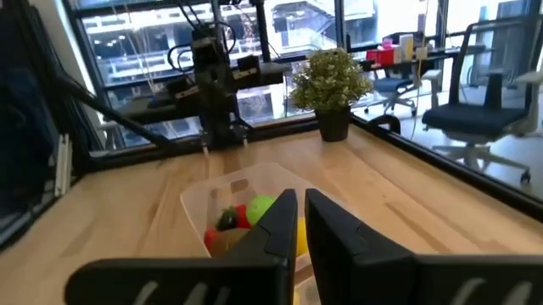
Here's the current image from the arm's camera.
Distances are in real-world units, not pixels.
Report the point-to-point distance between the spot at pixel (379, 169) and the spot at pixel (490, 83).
211.0 centimetres
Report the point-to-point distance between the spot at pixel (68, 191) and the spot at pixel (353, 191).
61.3 centimetres
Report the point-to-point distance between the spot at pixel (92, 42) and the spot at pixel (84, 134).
314.4 centimetres
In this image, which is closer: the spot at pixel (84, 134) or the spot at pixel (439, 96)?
The spot at pixel (84, 134)
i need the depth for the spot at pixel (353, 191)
45.9 centimetres
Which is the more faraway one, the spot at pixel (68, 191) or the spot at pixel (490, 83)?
The spot at pixel (490, 83)
